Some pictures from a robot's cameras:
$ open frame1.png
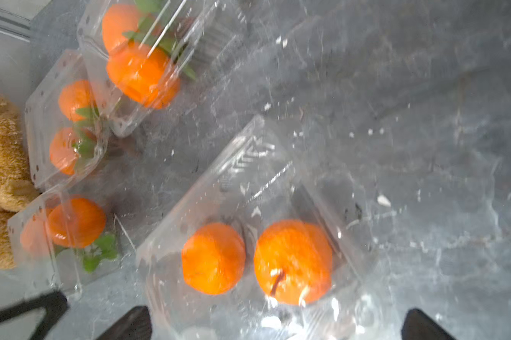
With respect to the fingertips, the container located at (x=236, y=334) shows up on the left side of the frame.
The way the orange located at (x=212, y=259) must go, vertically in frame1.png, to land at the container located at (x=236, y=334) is down.
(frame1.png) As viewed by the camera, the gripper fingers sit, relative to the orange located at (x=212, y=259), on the right.
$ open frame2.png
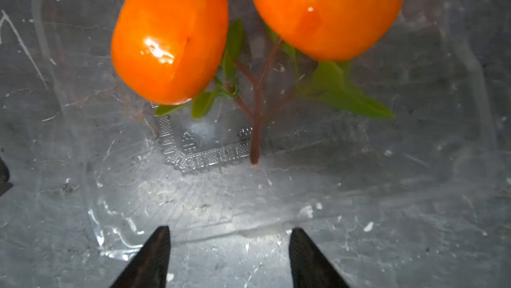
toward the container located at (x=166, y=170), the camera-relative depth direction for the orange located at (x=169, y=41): farther
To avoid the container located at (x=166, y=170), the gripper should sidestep right.
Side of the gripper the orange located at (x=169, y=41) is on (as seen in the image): left
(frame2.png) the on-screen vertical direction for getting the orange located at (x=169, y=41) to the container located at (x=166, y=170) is down
